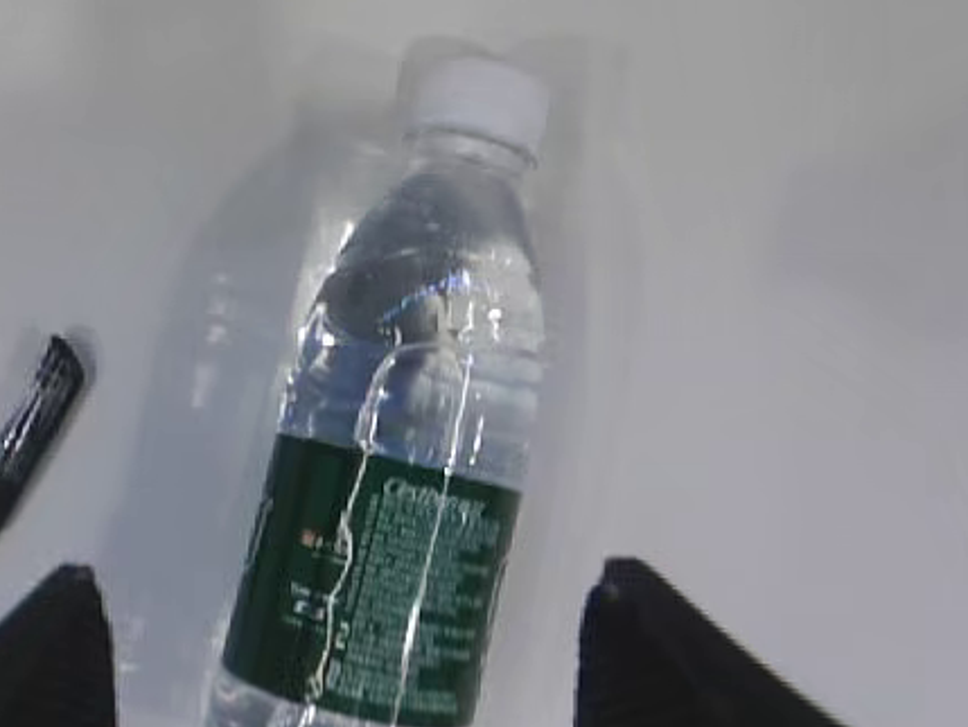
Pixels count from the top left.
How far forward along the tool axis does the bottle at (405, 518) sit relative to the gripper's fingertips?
approx. 10.1 centimetres
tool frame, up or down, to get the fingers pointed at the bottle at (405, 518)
down
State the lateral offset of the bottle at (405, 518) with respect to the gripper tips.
right: 1.5 centimetres
